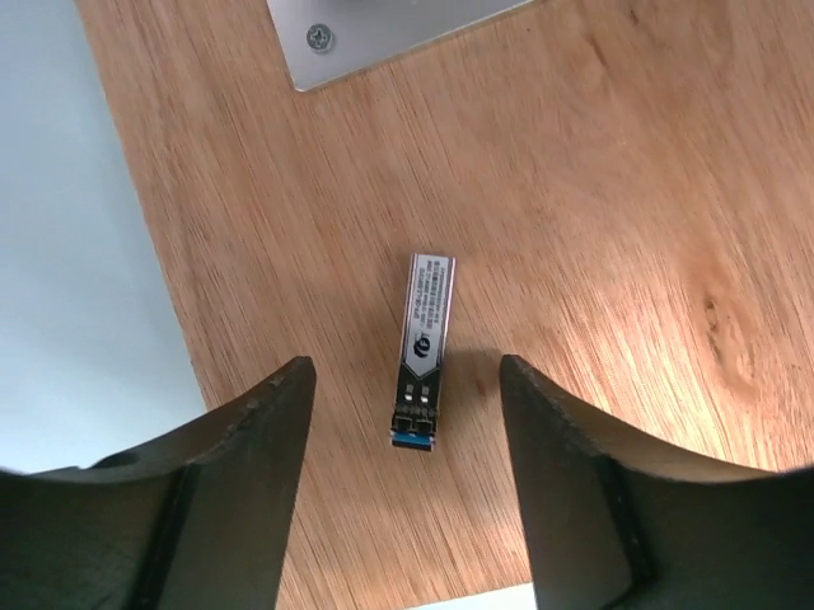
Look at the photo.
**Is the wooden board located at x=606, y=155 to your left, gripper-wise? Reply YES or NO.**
NO

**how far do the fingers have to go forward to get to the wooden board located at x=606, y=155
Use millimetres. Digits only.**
45

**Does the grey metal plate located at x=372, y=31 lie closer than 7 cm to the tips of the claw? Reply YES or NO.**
NO

